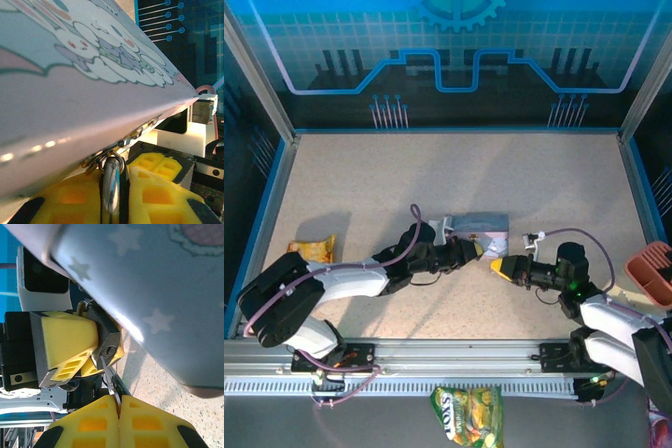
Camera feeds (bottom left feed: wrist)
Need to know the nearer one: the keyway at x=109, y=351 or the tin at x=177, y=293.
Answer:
The tin
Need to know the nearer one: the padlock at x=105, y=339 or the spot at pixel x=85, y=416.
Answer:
The spot at pixel x=85, y=416
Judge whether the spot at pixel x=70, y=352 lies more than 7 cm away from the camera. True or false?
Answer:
True
